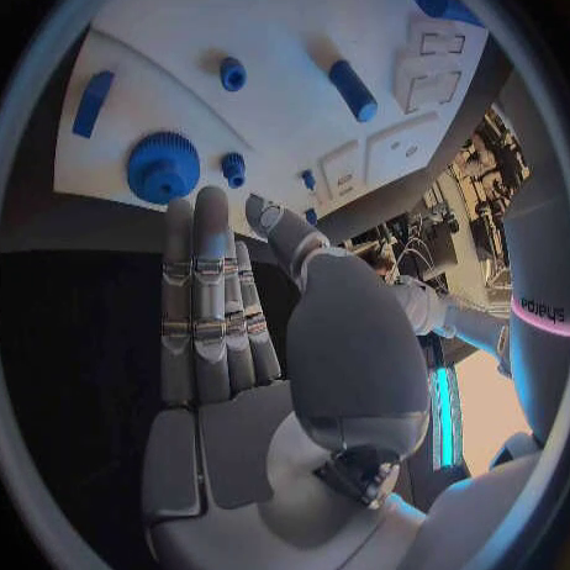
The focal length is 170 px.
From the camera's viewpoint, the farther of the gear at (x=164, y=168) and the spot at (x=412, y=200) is the spot at (x=412, y=200).
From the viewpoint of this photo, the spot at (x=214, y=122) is 3.8 inches away.
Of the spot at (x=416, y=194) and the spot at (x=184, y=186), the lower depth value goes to the spot at (x=184, y=186).
